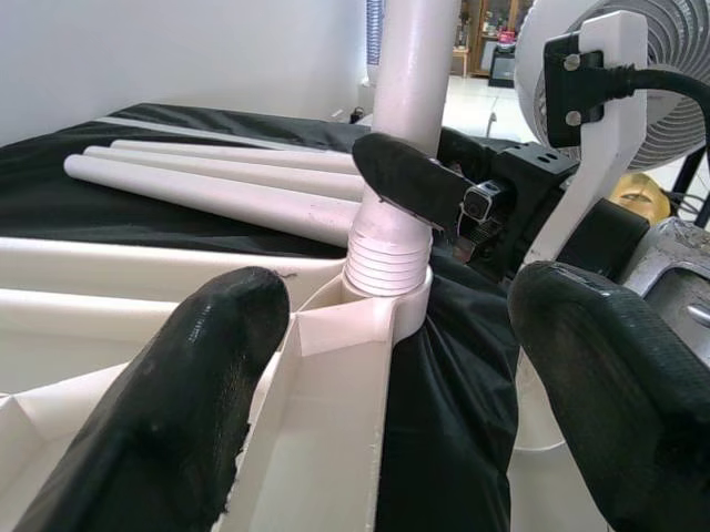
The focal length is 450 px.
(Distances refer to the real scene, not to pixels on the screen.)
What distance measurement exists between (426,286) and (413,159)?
0.09m

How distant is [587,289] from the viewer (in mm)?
76

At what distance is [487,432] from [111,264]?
22.7 centimetres

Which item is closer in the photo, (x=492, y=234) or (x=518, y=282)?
(x=518, y=282)

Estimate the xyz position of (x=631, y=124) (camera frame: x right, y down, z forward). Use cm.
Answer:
(9.8, -5.0, 16.1)

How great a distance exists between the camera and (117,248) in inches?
10.33

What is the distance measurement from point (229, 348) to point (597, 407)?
0.192 ft

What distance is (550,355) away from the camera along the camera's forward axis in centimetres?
8.5

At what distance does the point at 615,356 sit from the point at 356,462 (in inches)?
5.10

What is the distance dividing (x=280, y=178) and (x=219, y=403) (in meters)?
0.32

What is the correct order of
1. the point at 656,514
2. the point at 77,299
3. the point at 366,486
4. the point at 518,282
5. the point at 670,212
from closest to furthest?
the point at 656,514 → the point at 518,282 → the point at 366,486 → the point at 77,299 → the point at 670,212

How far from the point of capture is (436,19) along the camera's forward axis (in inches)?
7.38

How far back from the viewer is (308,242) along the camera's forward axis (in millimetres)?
331

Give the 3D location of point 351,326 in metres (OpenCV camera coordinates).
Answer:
(-0.004, 0.031, 0.223)

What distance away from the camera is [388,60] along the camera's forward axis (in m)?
0.20

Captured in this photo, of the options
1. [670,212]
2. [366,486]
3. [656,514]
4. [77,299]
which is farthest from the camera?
[670,212]

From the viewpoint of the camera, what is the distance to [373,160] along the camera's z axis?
208 millimetres

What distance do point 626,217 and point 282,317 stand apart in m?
0.14

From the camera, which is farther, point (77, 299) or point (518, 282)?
point (77, 299)

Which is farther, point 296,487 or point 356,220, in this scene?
point 356,220

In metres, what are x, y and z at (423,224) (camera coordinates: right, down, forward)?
(0.032, -0.021, 0.231)

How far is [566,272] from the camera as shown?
8.6cm

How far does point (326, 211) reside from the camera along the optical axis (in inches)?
12.55
